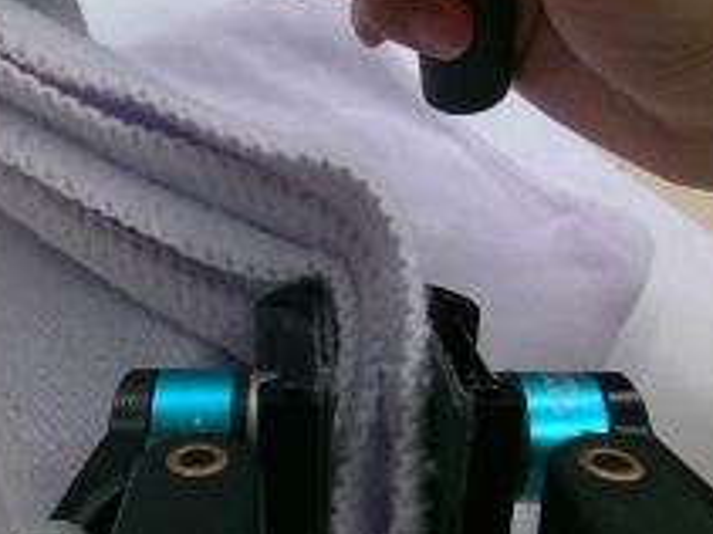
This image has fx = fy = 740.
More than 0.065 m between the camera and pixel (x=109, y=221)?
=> Yes
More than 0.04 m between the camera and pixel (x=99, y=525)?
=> Yes
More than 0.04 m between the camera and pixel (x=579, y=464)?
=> Yes
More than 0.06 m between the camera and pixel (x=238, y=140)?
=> Yes
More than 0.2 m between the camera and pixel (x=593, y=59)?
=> No
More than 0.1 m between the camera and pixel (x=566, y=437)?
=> No
